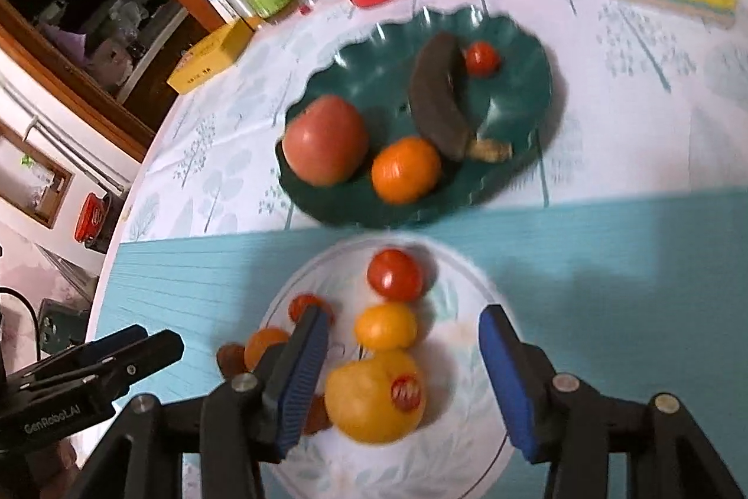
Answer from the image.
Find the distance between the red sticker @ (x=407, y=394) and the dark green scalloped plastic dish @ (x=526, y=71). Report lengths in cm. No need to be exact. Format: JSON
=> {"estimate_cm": 23}
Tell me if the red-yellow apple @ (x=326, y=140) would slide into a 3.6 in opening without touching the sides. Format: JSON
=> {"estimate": true}
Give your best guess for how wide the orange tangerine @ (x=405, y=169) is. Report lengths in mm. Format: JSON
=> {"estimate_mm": 49}
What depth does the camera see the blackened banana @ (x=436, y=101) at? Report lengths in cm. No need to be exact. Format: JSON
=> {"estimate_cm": 24}
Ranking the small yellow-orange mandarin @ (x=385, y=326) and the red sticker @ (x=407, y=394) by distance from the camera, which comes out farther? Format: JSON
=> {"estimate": "small yellow-orange mandarin"}
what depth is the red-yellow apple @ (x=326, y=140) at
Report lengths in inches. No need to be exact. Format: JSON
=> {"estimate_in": 10}
